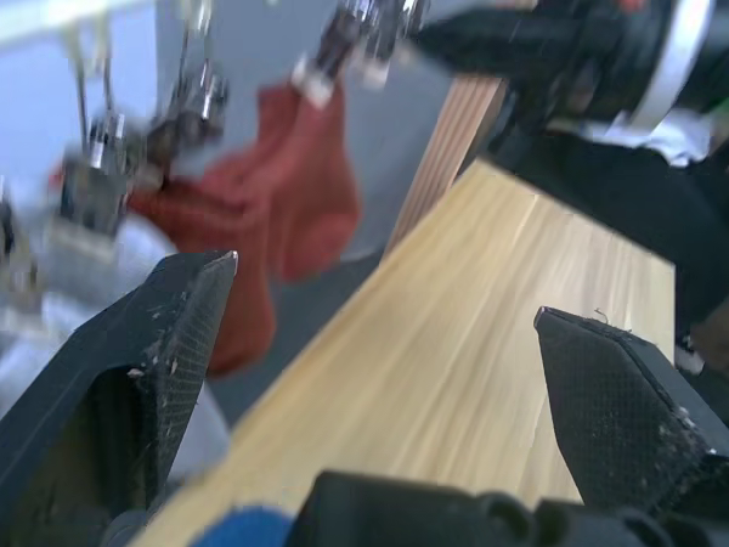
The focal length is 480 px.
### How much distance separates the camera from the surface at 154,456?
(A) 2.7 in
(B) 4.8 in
(A) 2.7 in

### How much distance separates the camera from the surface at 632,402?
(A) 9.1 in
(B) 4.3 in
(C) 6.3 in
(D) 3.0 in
(D) 3.0 in

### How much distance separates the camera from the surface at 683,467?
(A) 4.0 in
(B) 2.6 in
(B) 2.6 in

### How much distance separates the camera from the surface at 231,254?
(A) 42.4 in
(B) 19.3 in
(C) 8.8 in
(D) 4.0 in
(D) 4.0 in

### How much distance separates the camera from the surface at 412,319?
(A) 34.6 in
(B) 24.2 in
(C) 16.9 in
(C) 16.9 in

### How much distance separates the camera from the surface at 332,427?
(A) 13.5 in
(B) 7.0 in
(A) 13.5 in

